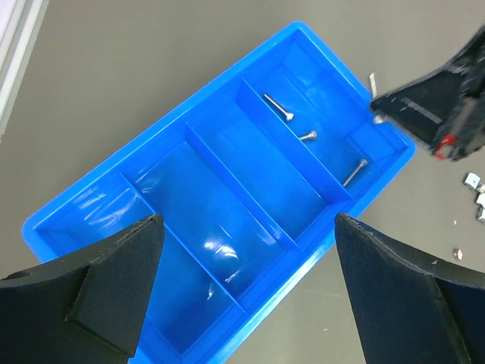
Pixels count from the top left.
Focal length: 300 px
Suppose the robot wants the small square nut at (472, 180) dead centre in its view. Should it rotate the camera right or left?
Right.

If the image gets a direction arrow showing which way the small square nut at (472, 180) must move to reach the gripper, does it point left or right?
Left.

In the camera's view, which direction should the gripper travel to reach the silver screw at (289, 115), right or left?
Right.

